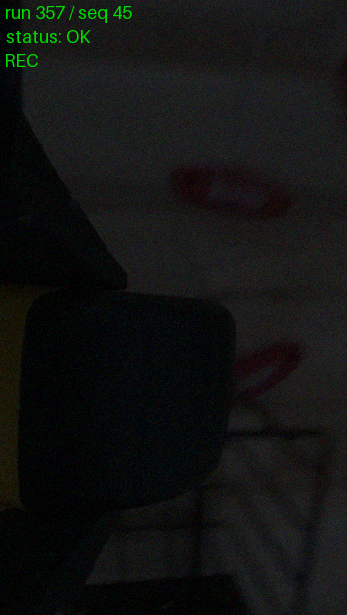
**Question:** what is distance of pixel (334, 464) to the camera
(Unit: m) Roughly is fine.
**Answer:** 0.31 m

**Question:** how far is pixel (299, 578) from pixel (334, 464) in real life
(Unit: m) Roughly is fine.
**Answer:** 0.10 m

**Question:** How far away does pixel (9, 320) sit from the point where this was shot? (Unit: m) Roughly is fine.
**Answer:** 0.08 m

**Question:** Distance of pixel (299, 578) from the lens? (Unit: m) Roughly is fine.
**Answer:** 0.31 m

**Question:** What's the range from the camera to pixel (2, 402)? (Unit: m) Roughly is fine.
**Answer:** 0.08 m

